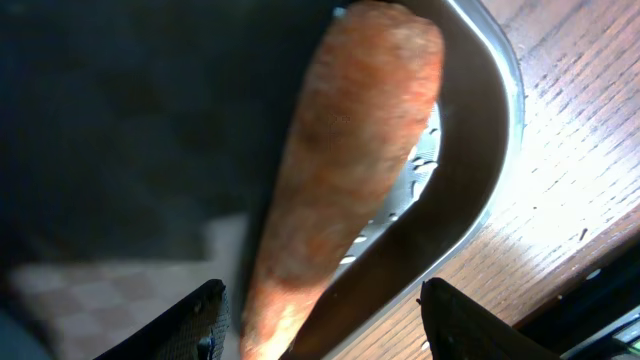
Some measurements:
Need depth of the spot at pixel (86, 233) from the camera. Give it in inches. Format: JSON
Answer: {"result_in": 3.6}
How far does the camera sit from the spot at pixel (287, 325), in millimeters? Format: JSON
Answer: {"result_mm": 99}
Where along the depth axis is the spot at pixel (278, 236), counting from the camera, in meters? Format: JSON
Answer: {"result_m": 0.086}
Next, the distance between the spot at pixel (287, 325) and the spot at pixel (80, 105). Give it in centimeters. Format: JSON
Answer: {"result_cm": 8.0}
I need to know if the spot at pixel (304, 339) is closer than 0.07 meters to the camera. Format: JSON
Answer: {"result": false}
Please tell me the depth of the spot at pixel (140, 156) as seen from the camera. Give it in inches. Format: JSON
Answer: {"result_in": 3.2}
